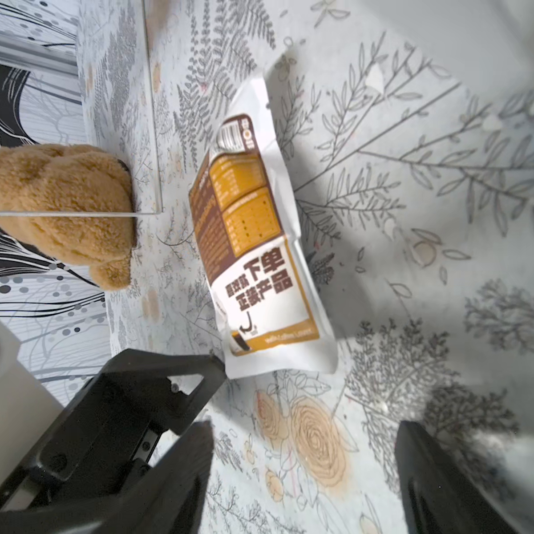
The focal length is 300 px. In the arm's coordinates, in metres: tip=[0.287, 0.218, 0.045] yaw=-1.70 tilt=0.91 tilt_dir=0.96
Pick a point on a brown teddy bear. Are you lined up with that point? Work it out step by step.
Brown teddy bear: pixel (33, 176)
Where the gripper would land if it went straight down: (368, 402)
Offset right in the image ~ -0.342 m
Offset up in the image ~ 0.116 m
Image right, in the arm's axes = (cos(yaw), sin(yaw)) = (cos(-1.70), sin(-1.70)) = (-0.129, -0.992)
Image up, in the arm's axes = (-sin(yaw), cos(yaw)) = (0.992, -0.129)
Move = offset right * image right + offset up * image up = -0.342 * (-0.129, -0.992) + 0.116 * (0.992, -0.129) = (0.159, 0.324) m
Target = tip + move = (0.287, 0.218) + (0.159, 0.324) = (0.446, 0.542) m
Distance to move = sqrt(0.159**2 + 0.324**2) = 0.361 m
Lined up (within 0.02 m)? 0.361 >= 0.02, so no
